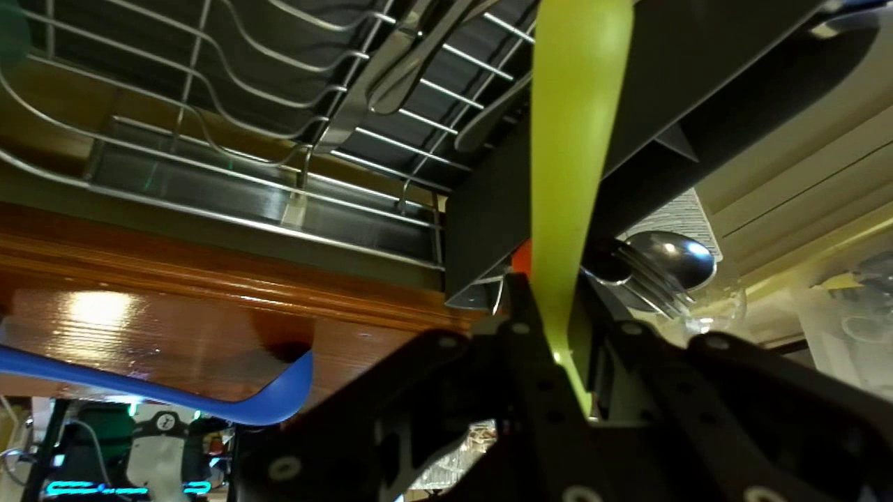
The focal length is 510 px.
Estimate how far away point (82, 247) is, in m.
0.326
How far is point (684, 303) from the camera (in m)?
0.309
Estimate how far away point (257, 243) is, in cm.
39.1
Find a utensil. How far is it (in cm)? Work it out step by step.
Pixel: (674, 252)
Edges: (648, 231), (709, 280)
Apparent size = √((709 − 648)² + (280 − 231)²) = 78 px
Actual size ≈ 4.6 cm
Distance = focal length × actual size ÷ apparent size = 510 × 4.6 ÷ 78 = 30.1 cm
